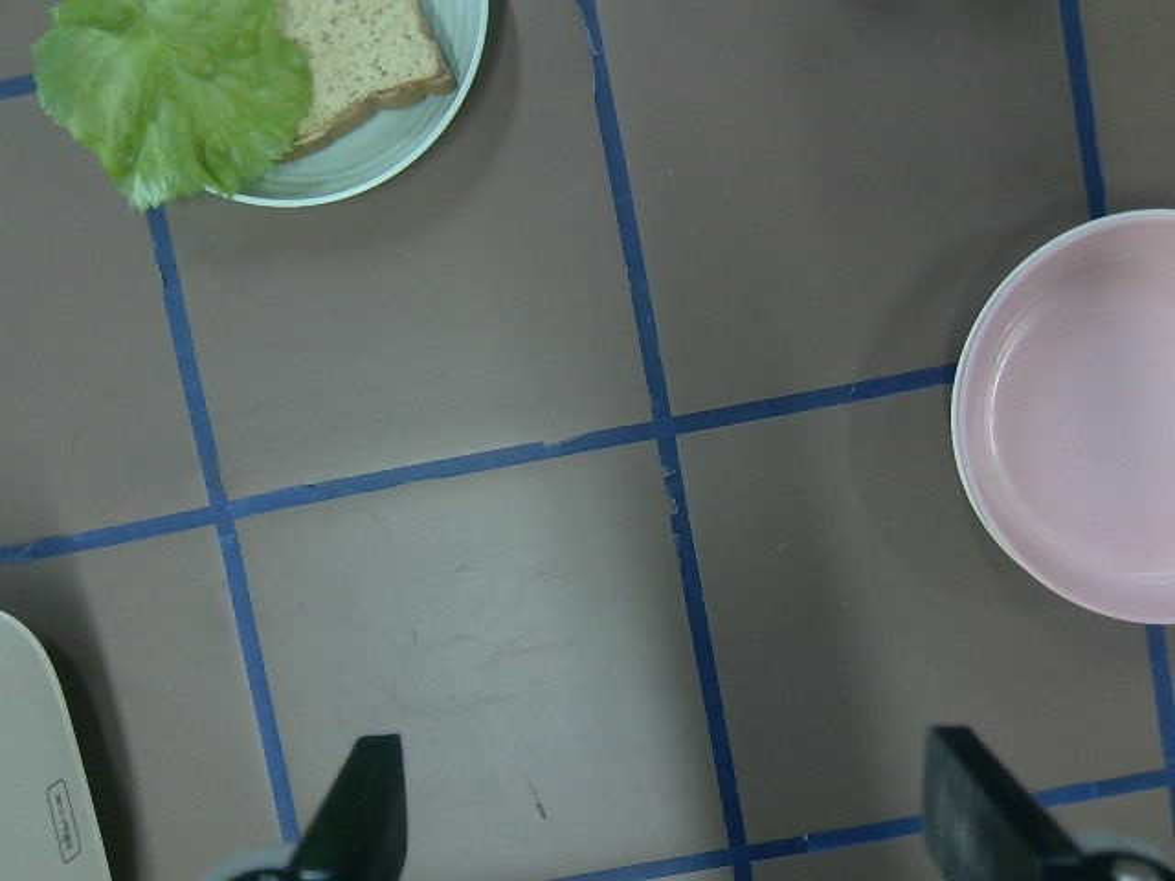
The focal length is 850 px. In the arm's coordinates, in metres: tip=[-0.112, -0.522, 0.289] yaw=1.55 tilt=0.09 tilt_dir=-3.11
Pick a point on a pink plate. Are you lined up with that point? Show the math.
Pink plate: pixel (1084, 421)
Where the gripper would land: (623, 537)
Offset right in the picture ≈ 0.241 m
Offset up in the picture ≈ 0.057 m
Picture right, in the arm's axes = (cos(yaw), sin(yaw)) = (cos(1.55), sin(1.55)) = (0.021, 1.000)
Picture up, in the arm's axes = (-sin(yaw), cos(yaw)) = (-1.000, 0.021)
Move = offset right · picture right + offset up · picture up = 0.241 · (0.021, 1.000) + 0.057 · (-1.000, 0.021) = (-0.052, 0.242) m
Goal = tip + move = (-0.112, -0.522) + (-0.052, 0.242) = (-0.164, -0.280) m
Distance to move = √((-0.052)² + 0.242²) = 0.248 m
Lined up (within 0.02 m)? 0.248 ≥ 0.02, so no
